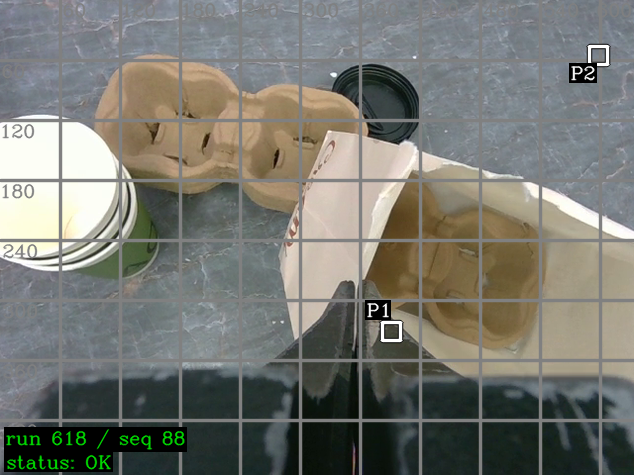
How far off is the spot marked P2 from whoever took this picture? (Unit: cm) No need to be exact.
50cm.

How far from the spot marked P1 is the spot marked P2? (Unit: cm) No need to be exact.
58cm.

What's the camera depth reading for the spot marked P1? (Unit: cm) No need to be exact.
10cm.

